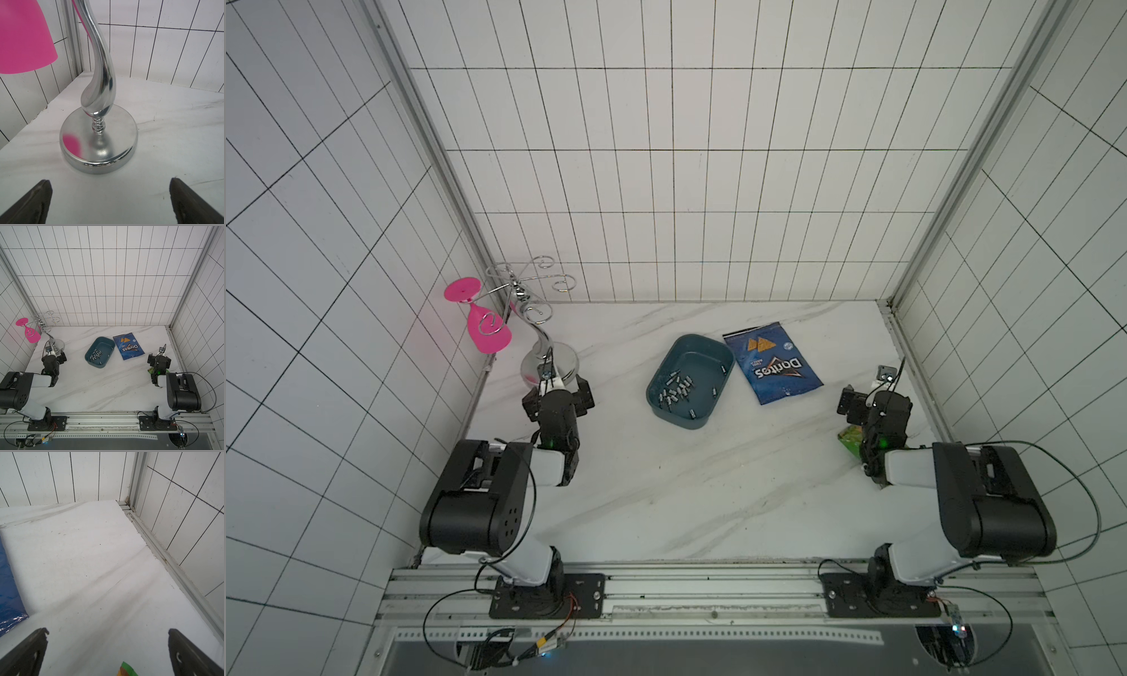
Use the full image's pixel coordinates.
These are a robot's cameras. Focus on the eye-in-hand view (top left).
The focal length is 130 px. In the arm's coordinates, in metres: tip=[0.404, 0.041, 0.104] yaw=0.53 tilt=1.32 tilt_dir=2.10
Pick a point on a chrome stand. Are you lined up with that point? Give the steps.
Chrome stand: at (98, 147)
Spot straight below the gripper: (103, 215)
Gap right in the picture ~ -0.008 m
Gap up in the picture ~ 0.081 m
Picture right, in the arm's axes = (cos(yaw), sin(yaw)) = (cos(0.53), sin(0.53)) = (0.863, 0.506)
Picture up, in the arm's axes = (-sin(yaw), cos(yaw)) = (-0.506, 0.863)
Move = gap right * picture right + gap up * picture up = -0.008 * (0.863, 0.506) + 0.081 * (-0.506, 0.863) = (-0.048, 0.066) m
Goal = tip + move = (0.404, 0.041) + (-0.048, 0.066) = (0.356, 0.107) m
Length of the move = sqrt((-0.048)**2 + 0.066**2) = 0.082 m
Lined up (within 0.02 m)? 0.082 >= 0.02, so no
